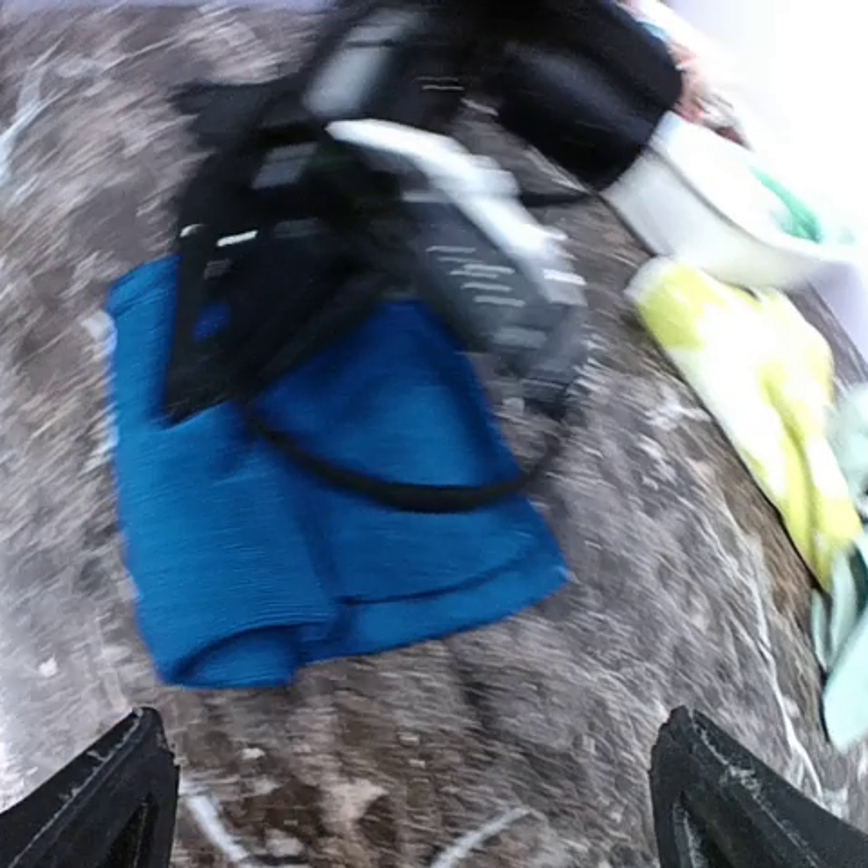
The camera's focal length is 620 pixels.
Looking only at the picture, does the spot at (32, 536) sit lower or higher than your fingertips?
higher
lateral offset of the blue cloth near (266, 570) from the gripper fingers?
left 39 mm
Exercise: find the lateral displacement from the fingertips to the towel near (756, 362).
right 215 mm
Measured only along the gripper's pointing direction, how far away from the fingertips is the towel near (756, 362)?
272 mm
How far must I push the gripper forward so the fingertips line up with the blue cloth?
65 mm
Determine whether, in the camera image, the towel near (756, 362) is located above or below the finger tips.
above
